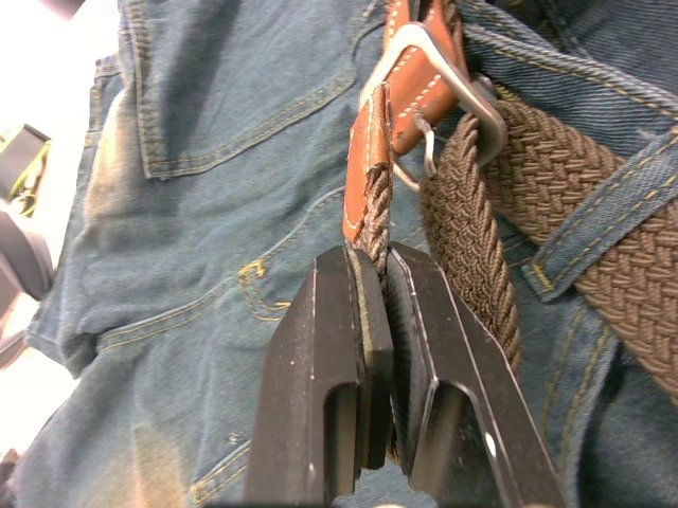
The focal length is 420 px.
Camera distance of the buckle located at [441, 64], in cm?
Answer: 10.4 centimeters.
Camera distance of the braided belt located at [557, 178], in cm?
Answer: 10.8 centimeters.
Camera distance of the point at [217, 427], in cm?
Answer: 20.1 centimeters.
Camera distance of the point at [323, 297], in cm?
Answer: 7.0 centimeters.
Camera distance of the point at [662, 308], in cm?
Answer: 9.4 centimeters.
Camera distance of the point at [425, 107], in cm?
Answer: 11.2 centimeters.
